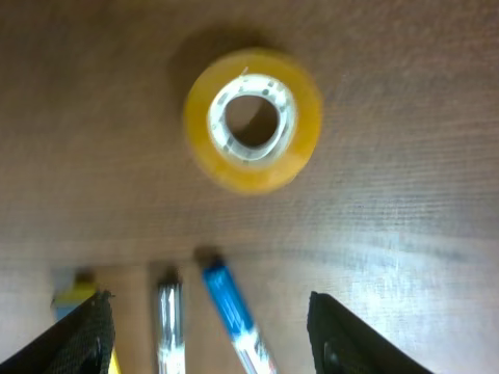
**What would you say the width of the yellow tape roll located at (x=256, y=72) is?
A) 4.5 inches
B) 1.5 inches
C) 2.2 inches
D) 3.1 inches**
C)

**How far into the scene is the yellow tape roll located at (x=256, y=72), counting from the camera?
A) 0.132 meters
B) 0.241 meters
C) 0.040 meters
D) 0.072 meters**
A)

